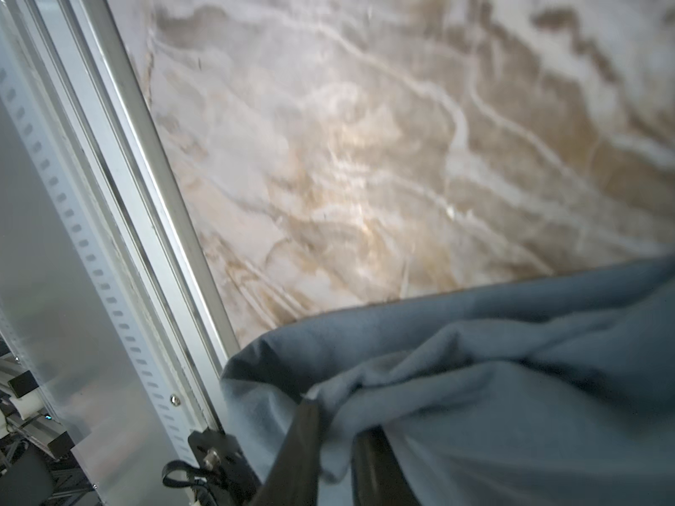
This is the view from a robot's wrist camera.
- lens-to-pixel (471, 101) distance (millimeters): 80
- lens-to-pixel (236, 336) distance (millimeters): 168
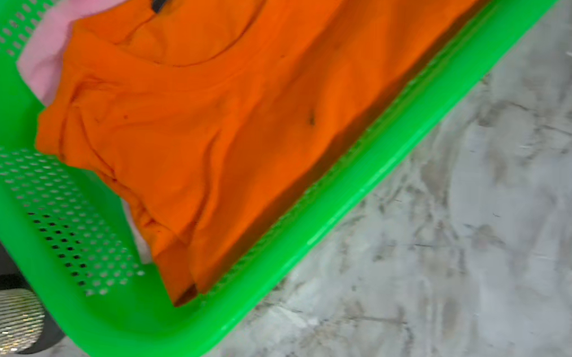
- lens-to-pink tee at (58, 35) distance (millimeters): 247
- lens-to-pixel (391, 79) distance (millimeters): 230
